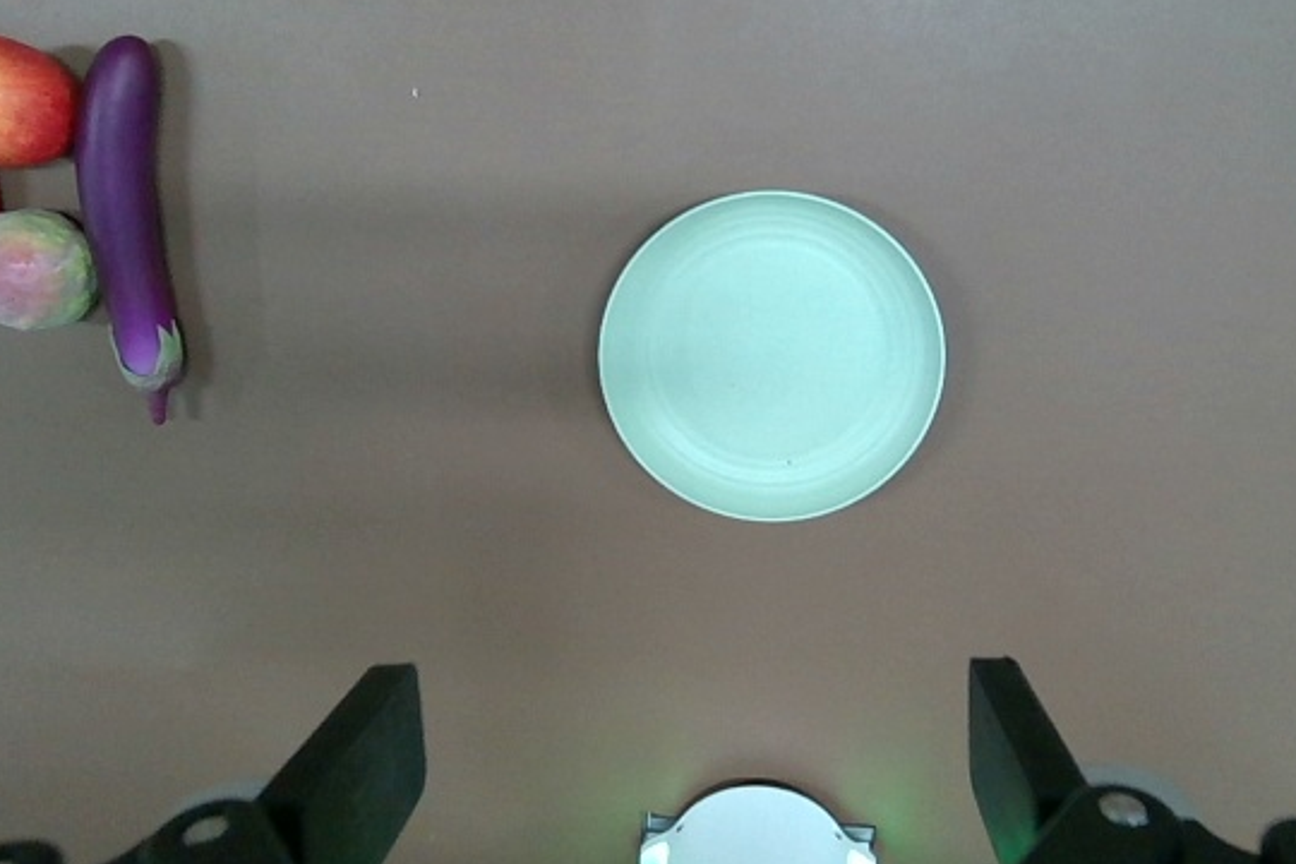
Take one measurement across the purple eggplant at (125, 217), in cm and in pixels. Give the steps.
Physical size ≈ 22.2 cm
Edges: (110, 42), (140, 389)
Size in pixels = sqrt((140 - 110)^2 + (389 - 42)^2) = 348 px
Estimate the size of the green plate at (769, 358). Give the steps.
Physical size ≈ 22.5 cm
Edges: (601, 356), (944, 356)
Size in pixels = 944 - 601 = 343 px
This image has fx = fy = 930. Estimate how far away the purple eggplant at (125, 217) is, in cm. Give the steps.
Distance from the camera = focal length * physical size / size in pixels = 930 * 22.2 / 348 = 59.3 cm
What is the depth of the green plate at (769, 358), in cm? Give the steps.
Distance from the camera = focal length * physical size / size in pixels = 930 * 22.5 / 343 = 61.0 cm
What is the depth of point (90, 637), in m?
0.711
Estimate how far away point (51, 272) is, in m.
0.577
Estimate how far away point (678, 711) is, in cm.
71.2
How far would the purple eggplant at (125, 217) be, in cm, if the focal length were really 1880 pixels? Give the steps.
Distance from the camera = focal length * physical size / size in pixels = 1880 * 22.2 / 348 = 119.9 cm
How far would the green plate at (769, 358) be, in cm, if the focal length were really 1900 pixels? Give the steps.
Distance from the camera = focal length * physical size / size in pixels = 1900 * 22.5 / 343 = 124.6 cm
